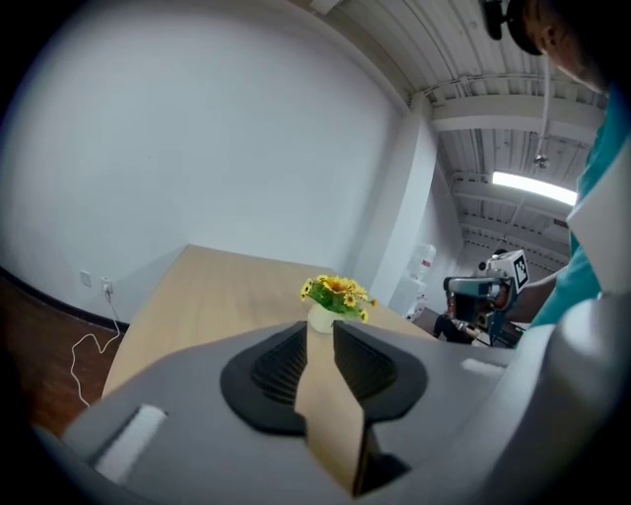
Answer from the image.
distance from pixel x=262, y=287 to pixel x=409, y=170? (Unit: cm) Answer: 143.4
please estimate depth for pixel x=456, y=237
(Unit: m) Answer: 3.251
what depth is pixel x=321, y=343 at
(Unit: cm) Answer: 37.0
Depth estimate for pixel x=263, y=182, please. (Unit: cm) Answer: 78.2
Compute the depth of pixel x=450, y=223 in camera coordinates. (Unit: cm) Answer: 264.7
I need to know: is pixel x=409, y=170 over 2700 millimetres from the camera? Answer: no
